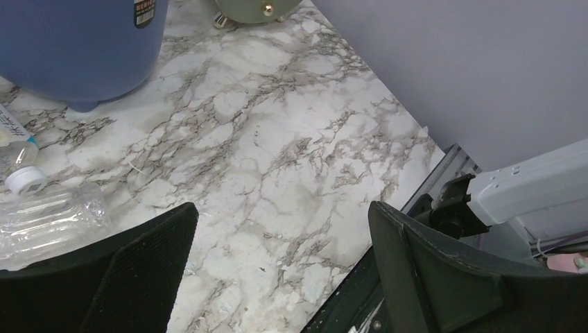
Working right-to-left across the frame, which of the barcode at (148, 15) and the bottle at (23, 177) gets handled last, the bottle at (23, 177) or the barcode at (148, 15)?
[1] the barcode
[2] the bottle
2
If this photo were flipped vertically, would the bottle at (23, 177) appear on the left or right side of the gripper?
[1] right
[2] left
2
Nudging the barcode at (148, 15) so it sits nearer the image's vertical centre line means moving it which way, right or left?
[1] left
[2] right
2
